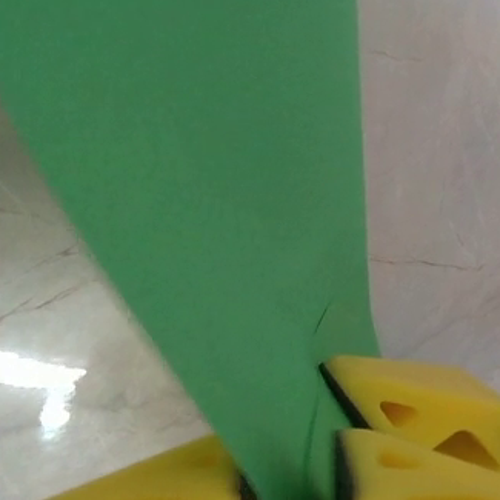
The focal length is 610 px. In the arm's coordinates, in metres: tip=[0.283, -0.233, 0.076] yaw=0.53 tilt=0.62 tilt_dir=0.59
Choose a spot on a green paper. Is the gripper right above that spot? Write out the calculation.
Green paper: pixel (157, 10)
Going straight down, the gripper lands at: (143, 303)
Error right in the picture ≈ 0.006 m
Error up in the picture ≈ 0.062 m
Picture right, in the arm's axes = (cos(yaw), sin(yaw)) = (cos(0.53), sin(0.53)) = (0.863, 0.506)
Picture up, in the arm's axes = (-sin(yaw), cos(yaw)) = (-0.506, 0.863)
Move = error right × picture right + error up × picture up = 0.006 × (0.863, 0.506) + 0.062 × (-0.506, 0.863) = (-0.026, 0.057) m
Target = tip + move = (0.283, -0.233) + (-0.026, 0.057) = (0.257, -0.176) m
Distance to move = √((-0.026)² + 0.057²) = 0.063 m
Lined up (within 0.02 m)? 0.063 ≥ 0.02, so no
